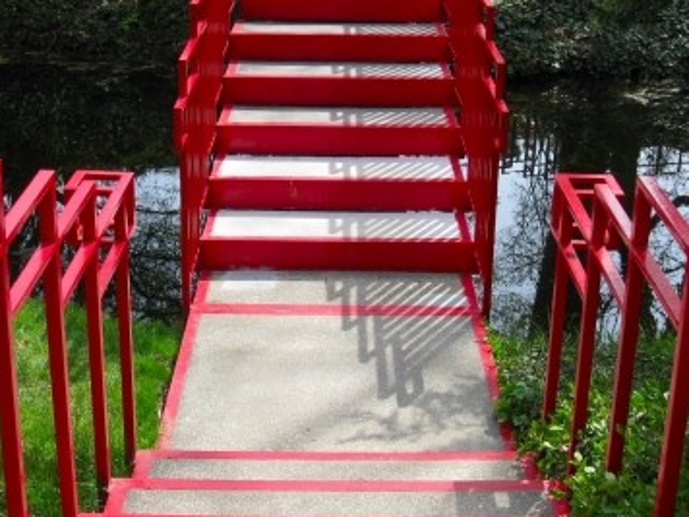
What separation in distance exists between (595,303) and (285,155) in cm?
390

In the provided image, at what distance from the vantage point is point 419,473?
15.4ft

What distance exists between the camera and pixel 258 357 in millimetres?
5854

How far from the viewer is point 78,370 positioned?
6.25m

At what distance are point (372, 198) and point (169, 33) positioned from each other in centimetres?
964

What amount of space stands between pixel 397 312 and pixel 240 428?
1422 millimetres

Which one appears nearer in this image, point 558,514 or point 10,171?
point 558,514

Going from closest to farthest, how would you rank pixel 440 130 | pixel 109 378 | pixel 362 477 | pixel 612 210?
pixel 612 210 < pixel 362 477 < pixel 109 378 < pixel 440 130

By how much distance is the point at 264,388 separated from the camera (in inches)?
219

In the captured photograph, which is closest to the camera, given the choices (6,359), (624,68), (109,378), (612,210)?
(6,359)

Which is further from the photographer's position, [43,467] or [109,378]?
[109,378]

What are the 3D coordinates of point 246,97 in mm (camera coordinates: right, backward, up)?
(-646, -7904, 1061)

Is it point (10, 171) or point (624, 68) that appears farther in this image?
point (624, 68)

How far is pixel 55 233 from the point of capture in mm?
3384

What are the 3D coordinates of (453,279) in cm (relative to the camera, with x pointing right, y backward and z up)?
(61, -675, -12)

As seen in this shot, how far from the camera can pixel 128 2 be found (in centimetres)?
1631

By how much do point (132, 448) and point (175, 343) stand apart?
227 cm

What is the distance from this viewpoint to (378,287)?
6649 millimetres

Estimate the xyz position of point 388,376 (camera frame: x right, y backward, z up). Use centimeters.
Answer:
(20, -569, -55)

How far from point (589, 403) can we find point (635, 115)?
10125 mm

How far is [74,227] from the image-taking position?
3892 millimetres

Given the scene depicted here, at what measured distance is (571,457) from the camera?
165 inches

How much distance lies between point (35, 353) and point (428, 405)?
7.79 ft
